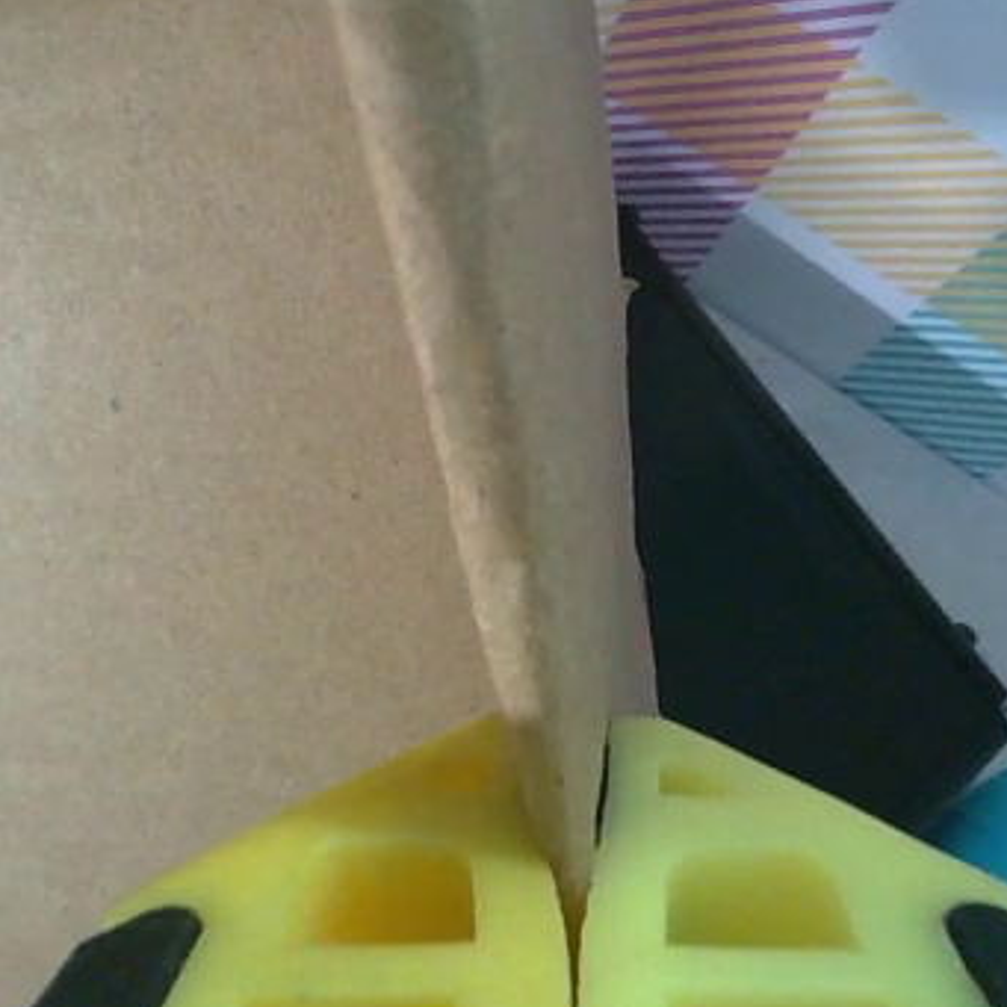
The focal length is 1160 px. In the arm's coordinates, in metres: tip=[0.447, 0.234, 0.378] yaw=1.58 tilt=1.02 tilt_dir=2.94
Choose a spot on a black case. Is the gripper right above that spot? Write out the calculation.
Black case: pixel (801, 583)
Going straight down, the gripper lands at: (230, 967)
Offset right in the picture ≈ 0.189 m
Offset up in the picture ≈ 0.127 m
Picture right, in the arm's axes = (cos(yaw), sin(yaw)) = (cos(1.58), sin(1.58)) = (-0.009, 1.000)
Picture up, in the arm's axes = (-sin(yaw), cos(yaw)) = (-1.000, -0.009)
Move = offset right × picture right + offset up × picture up = 0.189 × (-0.009, 1.000) + 0.127 × (-1.000, -0.009) = (-0.129, 0.188) m
Target = tip + move = (0.447, 0.234) + (-0.129, 0.188) = (0.318, 0.422) m
Distance to move = √((-0.129)² + 0.188²) = 0.228 m
Lined up (within 0.02 m)? 0.228 ≥ 0.02, so no
